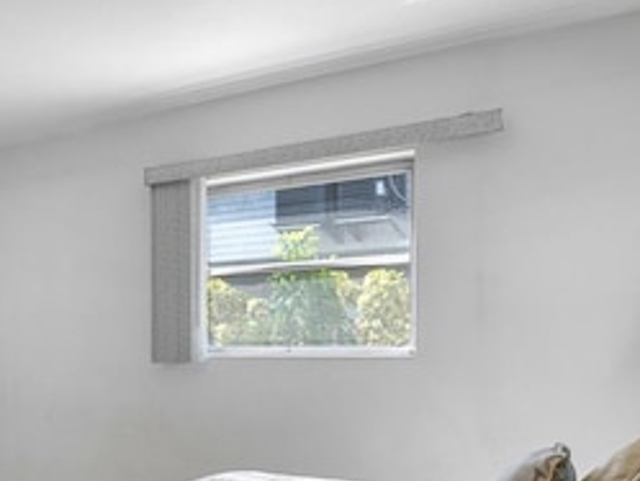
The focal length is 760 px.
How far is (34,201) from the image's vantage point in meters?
4.71

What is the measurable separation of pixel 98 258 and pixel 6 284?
812 mm

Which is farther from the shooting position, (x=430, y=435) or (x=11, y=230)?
(x=11, y=230)

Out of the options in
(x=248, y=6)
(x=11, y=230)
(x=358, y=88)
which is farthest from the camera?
(x=11, y=230)

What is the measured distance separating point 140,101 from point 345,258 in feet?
4.74

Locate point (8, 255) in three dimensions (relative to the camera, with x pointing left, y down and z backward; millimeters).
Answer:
(2059, 86, -4750)

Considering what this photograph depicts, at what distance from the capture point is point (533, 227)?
3571 millimetres

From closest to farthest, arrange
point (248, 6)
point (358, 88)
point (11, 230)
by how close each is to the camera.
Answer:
1. point (248, 6)
2. point (358, 88)
3. point (11, 230)

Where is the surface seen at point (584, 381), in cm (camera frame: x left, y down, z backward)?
(-107, 61, -341)

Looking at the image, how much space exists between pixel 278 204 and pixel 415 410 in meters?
1.31

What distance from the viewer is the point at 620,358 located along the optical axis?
133 inches

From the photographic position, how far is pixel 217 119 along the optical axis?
4.25 m

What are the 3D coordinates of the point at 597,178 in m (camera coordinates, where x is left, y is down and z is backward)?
(-1.10, -0.23, -3.52)

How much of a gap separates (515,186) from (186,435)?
2085 millimetres

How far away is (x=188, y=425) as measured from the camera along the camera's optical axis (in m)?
4.09

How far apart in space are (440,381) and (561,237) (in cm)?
80

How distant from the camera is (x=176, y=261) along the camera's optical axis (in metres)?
4.16

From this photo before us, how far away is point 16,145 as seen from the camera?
4815 mm

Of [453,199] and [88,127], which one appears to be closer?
[453,199]

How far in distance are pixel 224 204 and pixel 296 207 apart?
17.3 inches

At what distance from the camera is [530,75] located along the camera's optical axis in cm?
365

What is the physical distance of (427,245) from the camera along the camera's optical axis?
3.74 metres
